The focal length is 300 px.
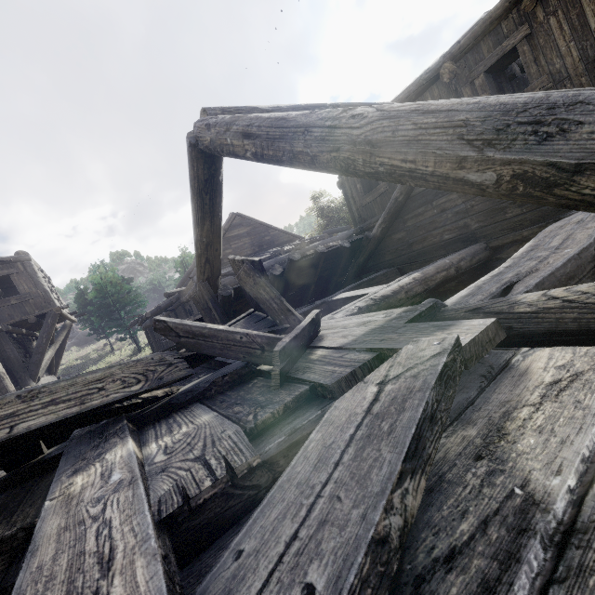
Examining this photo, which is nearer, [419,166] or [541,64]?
[419,166]

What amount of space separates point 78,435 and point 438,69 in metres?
10.4

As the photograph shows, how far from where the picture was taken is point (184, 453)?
4.02 ft

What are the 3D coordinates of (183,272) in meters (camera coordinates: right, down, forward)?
(-16.58, -3.59, 43.31)

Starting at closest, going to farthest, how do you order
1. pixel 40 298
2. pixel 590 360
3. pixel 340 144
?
pixel 590 360, pixel 340 144, pixel 40 298

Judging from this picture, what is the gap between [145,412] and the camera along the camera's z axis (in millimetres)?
1993

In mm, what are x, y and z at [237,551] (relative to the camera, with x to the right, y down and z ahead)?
(-158, 671, 785)

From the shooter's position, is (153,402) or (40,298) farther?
(40,298)

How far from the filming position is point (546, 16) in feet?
19.7

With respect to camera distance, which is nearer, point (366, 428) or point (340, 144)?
point (366, 428)

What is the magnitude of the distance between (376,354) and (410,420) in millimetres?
740

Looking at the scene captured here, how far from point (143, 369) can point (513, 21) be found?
964 cm

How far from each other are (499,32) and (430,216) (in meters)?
4.39

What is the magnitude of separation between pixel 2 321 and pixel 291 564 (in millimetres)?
17531

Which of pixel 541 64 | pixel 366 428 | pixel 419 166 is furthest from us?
pixel 541 64

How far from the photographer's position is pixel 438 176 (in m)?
1.48

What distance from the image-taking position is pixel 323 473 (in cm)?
87

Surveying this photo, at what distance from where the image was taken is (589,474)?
750 millimetres

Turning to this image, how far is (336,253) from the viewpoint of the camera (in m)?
7.82

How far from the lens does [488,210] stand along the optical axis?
563 cm

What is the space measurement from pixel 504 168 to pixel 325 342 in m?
1.43

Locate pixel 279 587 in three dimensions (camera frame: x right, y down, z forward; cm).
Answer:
(-4, 62, 64)

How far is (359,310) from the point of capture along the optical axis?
4.06 metres
